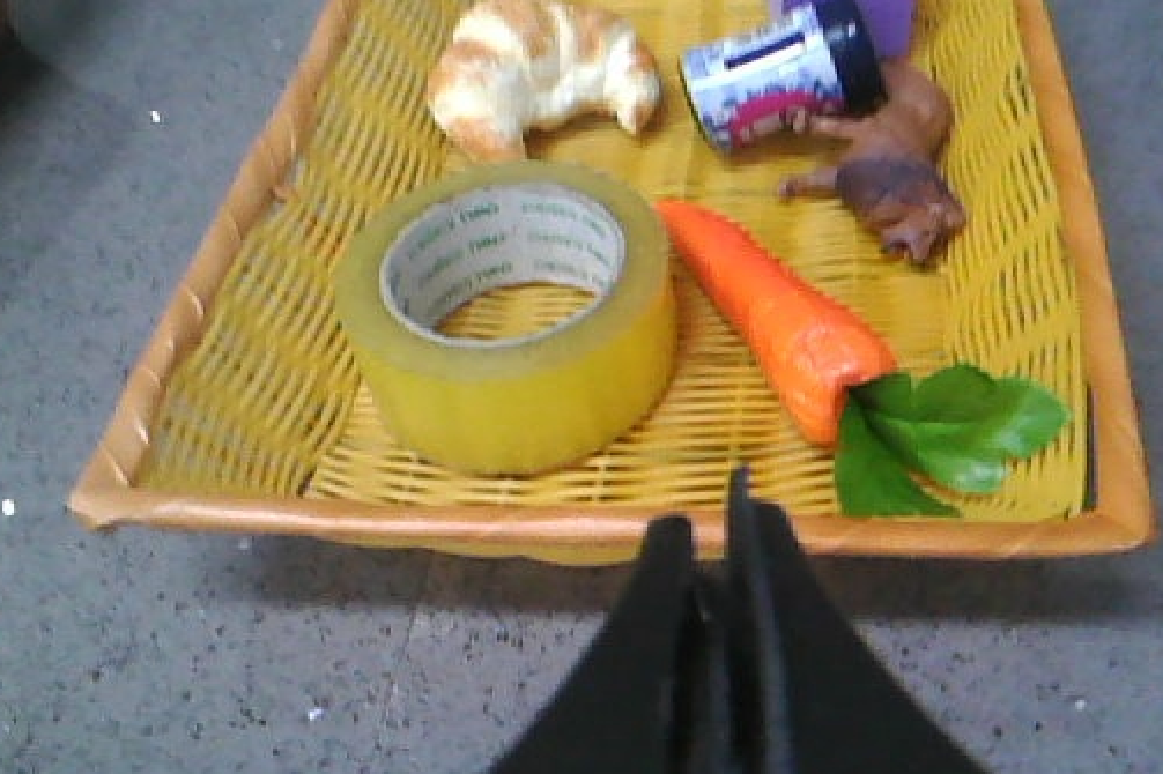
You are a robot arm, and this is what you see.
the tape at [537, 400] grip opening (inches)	4.1
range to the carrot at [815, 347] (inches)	14.4
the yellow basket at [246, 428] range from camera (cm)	36.0
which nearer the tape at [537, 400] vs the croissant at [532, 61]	tape
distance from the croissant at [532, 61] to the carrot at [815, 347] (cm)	19.4
